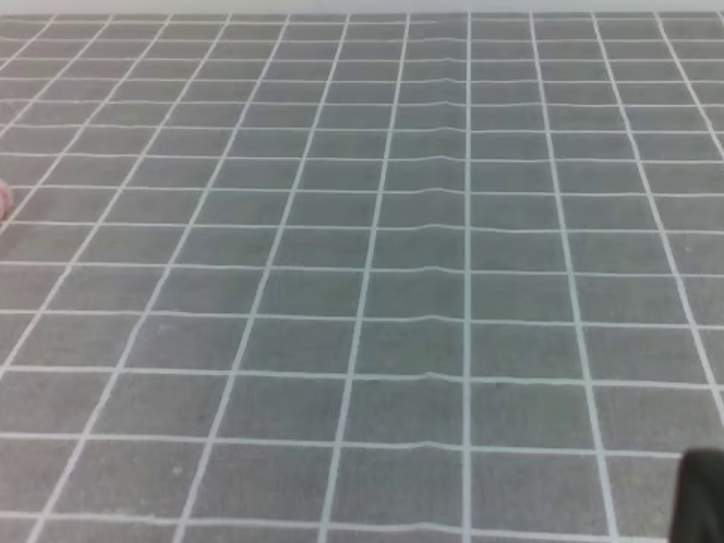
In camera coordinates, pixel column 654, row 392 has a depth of 34.0 centimetres.
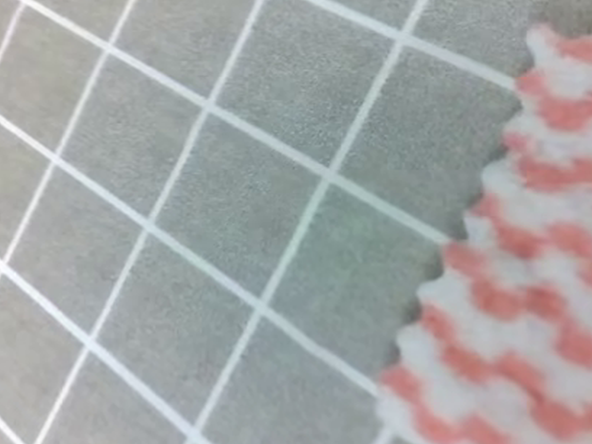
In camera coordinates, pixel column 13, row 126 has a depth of 29.4 centimetres.
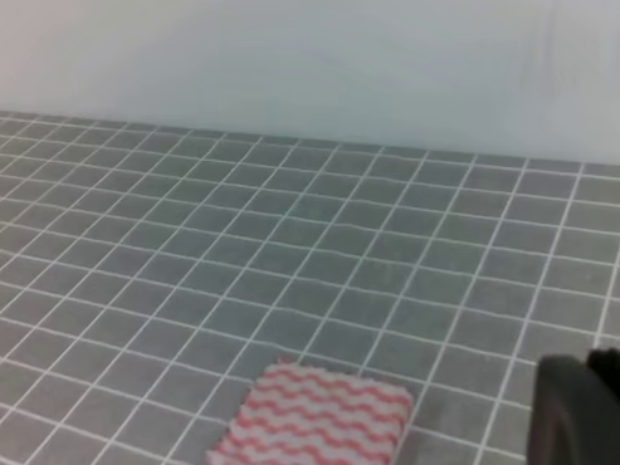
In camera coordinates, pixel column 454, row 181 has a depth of 70.7 centimetres.
